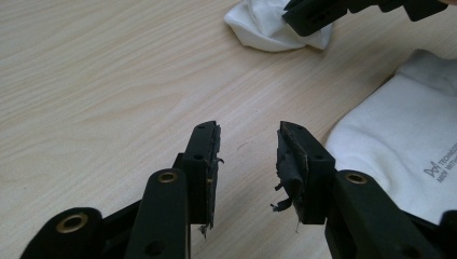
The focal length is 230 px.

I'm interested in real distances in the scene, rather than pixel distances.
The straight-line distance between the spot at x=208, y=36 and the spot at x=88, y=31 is 4.2 inches.
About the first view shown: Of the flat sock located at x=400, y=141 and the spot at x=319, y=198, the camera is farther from the flat sock located at x=400, y=141.
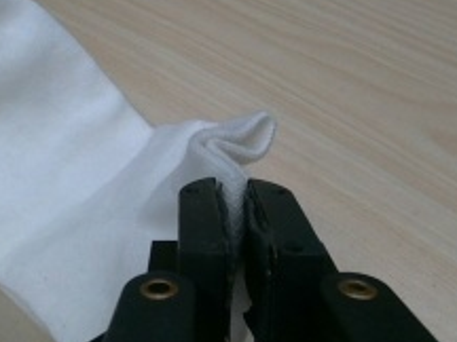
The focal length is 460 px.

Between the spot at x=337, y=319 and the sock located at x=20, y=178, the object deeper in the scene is the sock located at x=20, y=178.
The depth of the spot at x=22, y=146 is 6.5 inches.
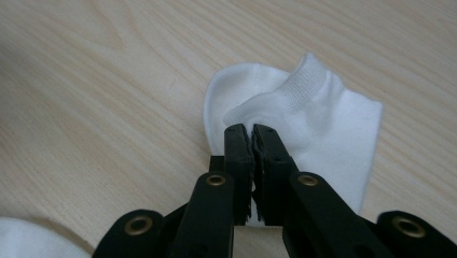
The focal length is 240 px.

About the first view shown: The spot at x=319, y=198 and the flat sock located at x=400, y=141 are 4.6 inches apart.
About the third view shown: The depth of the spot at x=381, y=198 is 5.2 inches.
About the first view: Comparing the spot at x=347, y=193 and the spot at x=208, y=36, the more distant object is the spot at x=208, y=36.
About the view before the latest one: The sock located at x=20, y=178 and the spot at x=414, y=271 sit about 5.9 inches from each other.
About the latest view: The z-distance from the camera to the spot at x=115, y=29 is 6.0 inches.
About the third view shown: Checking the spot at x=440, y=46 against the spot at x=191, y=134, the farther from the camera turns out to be the spot at x=440, y=46.
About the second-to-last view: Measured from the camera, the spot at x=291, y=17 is 10.2 inches away.
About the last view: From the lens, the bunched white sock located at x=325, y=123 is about 4.8 inches away.
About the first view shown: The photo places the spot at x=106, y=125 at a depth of 6.1 inches.
